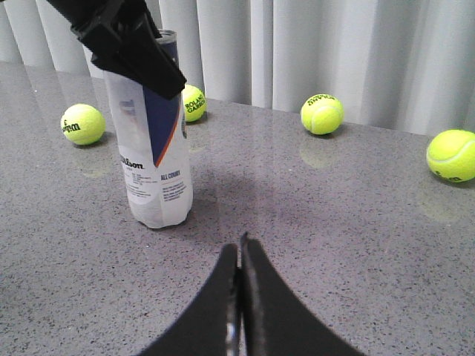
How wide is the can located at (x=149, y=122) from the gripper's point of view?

Side to side, the width of the can located at (x=149, y=122) is about 0.070 m.

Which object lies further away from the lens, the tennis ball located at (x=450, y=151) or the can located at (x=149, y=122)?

Comparing the can located at (x=149, y=122) and the tennis ball located at (x=450, y=151), the more distant object is the tennis ball.

